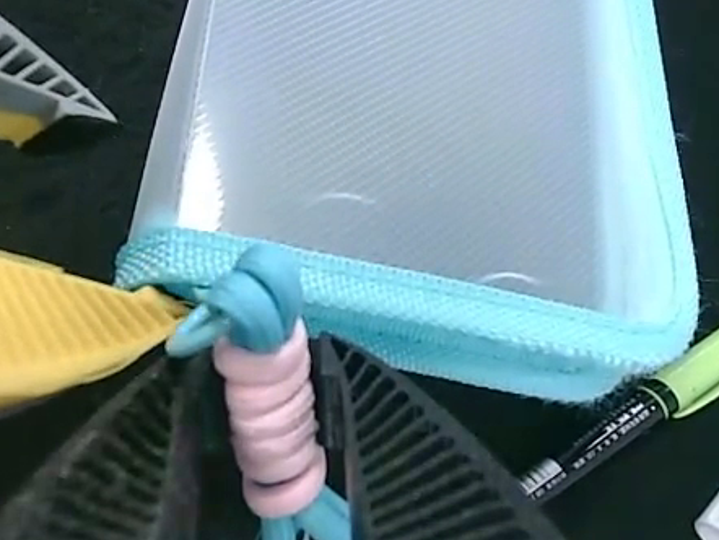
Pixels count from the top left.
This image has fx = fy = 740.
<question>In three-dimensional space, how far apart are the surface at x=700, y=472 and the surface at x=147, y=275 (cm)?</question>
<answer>Approximately 17.6 cm.</answer>
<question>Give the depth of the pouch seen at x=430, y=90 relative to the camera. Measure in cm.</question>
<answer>Approximately 23.8 cm.</answer>
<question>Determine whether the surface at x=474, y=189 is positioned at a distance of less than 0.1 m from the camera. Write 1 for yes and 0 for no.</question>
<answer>0</answer>
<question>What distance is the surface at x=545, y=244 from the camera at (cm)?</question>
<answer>Approximately 22.6 cm.</answer>
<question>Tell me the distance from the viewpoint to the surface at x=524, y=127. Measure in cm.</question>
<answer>Approximately 23.7 cm.</answer>
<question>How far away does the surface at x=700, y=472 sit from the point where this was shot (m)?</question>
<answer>Approximately 0.230 m.</answer>
